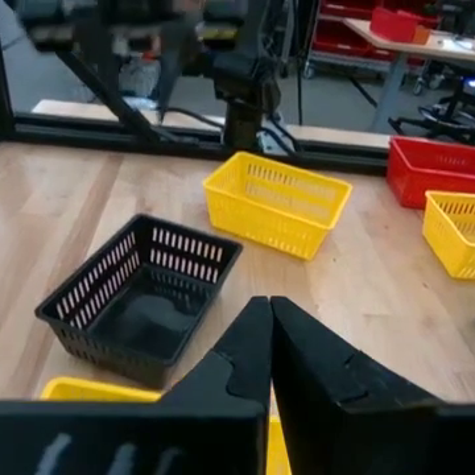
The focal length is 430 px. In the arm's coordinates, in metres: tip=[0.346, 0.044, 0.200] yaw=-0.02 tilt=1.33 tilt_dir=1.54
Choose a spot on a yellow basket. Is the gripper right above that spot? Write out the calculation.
Yellow basket: at (281, 219)
Where the gripper would land: below the picture
Gap right in the picture ≈ 0.056 m
Gap up in the picture ≈ 0.302 m
Picture right, in the arm's axes = (cos(yaw), sin(yaw)) = (cos(-0.02), sin(-0.02)) = (1.000, -0.020)
Picture up, in the arm's axes = (-sin(yaw), cos(yaw)) = (0.020, 1.000)
Move = gap right × picture right + gap up × picture up = 0.056 × (1.000, -0.020) + 0.302 × (0.020, 1.000) = (0.062, 0.301) m
Target = tip + move = (0.346, 0.044) + (0.062, 0.301) = (0.408, 0.345) m
Length of the move = √(0.062² + 0.301²) = 0.307 m
Lined up (within 0.02 m)? 0.307 ≥ 0.02, so no
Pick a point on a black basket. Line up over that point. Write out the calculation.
Black basket: at (123, 312)
Where the gripper would land: below the picture
Gap right in the picture ≈ -0.091 m
Gap up in the picture ≈ 0.198 m
Picture right, in the arm's axes = (cos(yaw), sin(yaw)) = (cos(-0.02), sin(-0.02)) = (1.000, -0.020)
Picture up, in the arm's axes = (-sin(yaw), cos(yaw)) = (0.020, 1.000)
Move = gap right × picture right + gap up × picture up = -0.091 × (1.000, -0.020) + 0.198 × (0.020, 1.000) = (-0.087, 0.200) m
Target = tip + move = (0.346, 0.044) + (-0.087, 0.200) = (0.259, 0.244) m
Length of the move = √((-0.087)² + 0.200²) = 0.218 m
Lined up before moving (within 0.02 m)? 0.218 ≥ 0.02, so no
